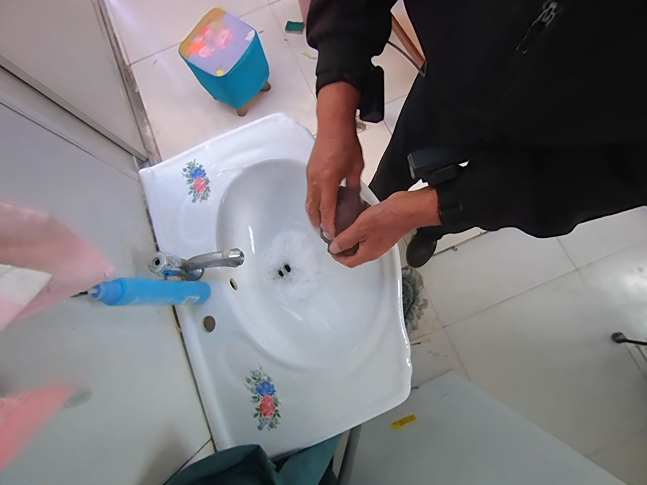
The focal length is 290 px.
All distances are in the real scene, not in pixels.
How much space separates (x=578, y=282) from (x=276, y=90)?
5.131 feet

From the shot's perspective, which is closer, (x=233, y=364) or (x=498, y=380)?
(x=233, y=364)

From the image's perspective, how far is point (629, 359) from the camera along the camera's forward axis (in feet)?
3.42

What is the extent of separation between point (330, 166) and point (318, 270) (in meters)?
0.29

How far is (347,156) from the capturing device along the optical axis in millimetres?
382

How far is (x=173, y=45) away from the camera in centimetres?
148.6

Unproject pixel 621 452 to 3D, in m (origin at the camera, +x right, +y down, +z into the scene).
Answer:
(0.957, 0.675, 0.917)

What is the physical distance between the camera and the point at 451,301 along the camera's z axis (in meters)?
1.19

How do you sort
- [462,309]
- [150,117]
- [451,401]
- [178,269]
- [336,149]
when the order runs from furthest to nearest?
[150,117], [462,309], [451,401], [178,269], [336,149]

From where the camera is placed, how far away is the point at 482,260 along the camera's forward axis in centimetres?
120.8

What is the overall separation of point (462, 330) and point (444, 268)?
25.8 centimetres

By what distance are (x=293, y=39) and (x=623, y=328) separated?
6.171 ft

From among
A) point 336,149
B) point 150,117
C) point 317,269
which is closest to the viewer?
point 336,149

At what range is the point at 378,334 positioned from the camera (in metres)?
0.49

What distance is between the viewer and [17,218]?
23.1 cm

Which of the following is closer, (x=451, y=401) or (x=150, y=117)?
(x=451, y=401)

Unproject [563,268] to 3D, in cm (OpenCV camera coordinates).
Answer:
(98.4, 10.6, 116.8)

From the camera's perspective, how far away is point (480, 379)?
1080 mm

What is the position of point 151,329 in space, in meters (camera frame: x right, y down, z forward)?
(-0.270, 0.136, 0.448)

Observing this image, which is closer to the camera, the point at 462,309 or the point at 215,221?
the point at 215,221

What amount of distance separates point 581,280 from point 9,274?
5.257ft

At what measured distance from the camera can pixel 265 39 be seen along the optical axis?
1414 mm

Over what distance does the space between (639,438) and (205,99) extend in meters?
2.24
